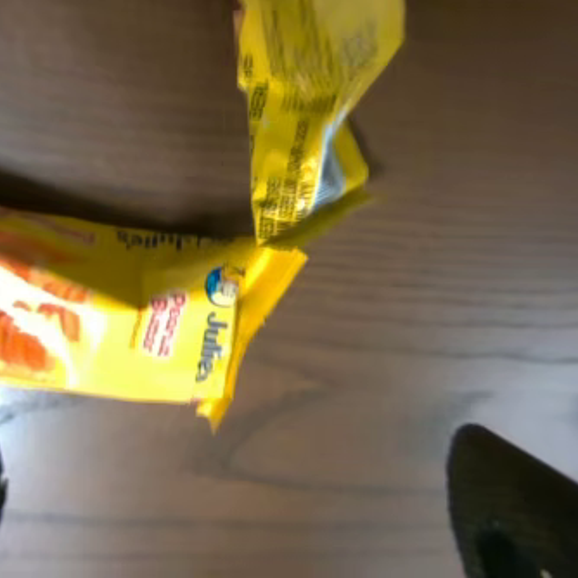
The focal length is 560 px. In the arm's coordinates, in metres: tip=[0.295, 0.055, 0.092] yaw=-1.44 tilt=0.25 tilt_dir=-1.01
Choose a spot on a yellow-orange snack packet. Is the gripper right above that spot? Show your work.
Yellow-orange snack packet: at (66, 303)
Going straight down, the gripper lands at: (162, 309)
Gap right in the image: about -0.026 m
Gap up in the image: about 0.004 m
Image right, in the arm's axes = (cos(yaw), sin(yaw)) = (cos(-1.44), sin(-1.44)) = (0.130, -0.991)
Image up, in the arm's axes = (-sin(yaw), cos(yaw)) = (0.991, 0.130)
Move = gap right * image right + gap up * image up = -0.026 * (0.130, -0.991) + 0.004 * (0.991, 0.130) = (0.001, 0.026) m
New position = tip + move = (0.295, 0.055) + (0.001, 0.026) = (0.296, 0.081) m
Length of the move = sqrt(0.001^2 + 0.026^2) = 0.026 m
Lined up (within 0.02 m)? 0.026 >= 0.02, so no
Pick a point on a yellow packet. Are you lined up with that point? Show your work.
Yellow packet: at (322, 18)
Going straight down, the gripper lands at: (162, 309)
Gap right in the image: about 0.039 m
Gap up in the image: about 0.076 m
Image right, in the arm's axes = (cos(yaw), sin(yaw)) = (cos(-1.44), sin(-1.44)) = (0.130, -0.991)
Image up, in the arm's axes = (-sin(yaw), cos(yaw)) = (0.991, 0.130)
Move = gap right * image right + gap up * image up = 0.039 * (0.130, -0.991) + 0.076 * (0.991, 0.130) = (0.080, -0.029) m
New position = tip + move = (0.295, 0.055) + (0.080, -0.029) = (0.375, 0.026) m
Length of the move = sqrt(0.080^2 + (-0.029)^2) = 0.085 m
Lined up (within 0.02 m)? 0.085 >= 0.02, so no
